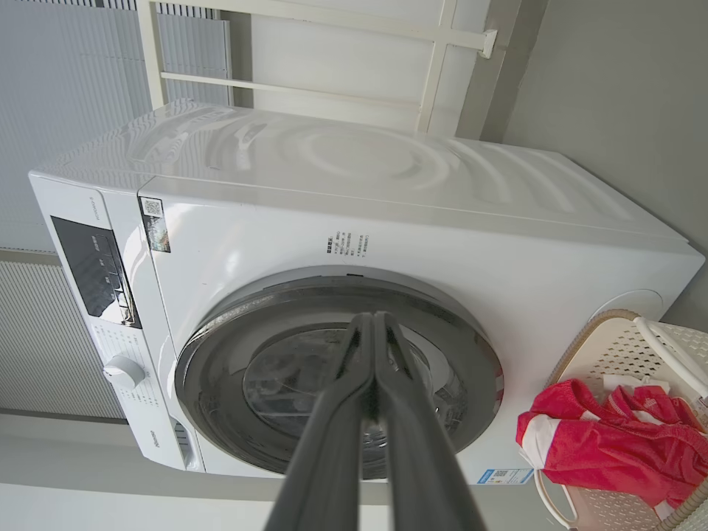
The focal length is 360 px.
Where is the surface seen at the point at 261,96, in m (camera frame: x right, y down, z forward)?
(-0.329, -0.591, 1.327)

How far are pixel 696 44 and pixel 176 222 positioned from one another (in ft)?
2.515

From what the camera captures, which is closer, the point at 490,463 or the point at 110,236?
the point at 110,236

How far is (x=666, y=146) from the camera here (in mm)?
557

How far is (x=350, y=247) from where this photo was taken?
1.441 ft

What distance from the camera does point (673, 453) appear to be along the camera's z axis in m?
0.377

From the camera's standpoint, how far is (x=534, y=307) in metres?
0.487

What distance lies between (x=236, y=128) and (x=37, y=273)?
1.305 meters

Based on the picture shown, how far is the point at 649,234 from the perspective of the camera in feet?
1.561

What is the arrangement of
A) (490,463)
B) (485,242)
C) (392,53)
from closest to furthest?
(485,242) → (490,463) → (392,53)

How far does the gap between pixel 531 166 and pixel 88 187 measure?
0.727 metres

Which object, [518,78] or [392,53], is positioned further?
[392,53]

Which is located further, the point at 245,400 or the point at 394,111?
the point at 394,111

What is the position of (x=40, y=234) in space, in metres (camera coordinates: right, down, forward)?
(-1.236, -0.120, 1.426)

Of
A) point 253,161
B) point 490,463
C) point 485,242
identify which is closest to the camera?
point 485,242

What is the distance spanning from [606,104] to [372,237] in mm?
614

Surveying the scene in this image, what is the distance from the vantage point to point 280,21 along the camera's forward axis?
4.020ft

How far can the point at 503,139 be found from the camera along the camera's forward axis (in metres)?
1.153

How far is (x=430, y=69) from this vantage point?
1.215 metres

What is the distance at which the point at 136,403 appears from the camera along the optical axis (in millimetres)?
641

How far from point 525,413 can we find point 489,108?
931mm

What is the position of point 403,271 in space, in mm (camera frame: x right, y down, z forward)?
(60, 8, 455)

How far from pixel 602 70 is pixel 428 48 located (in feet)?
2.158
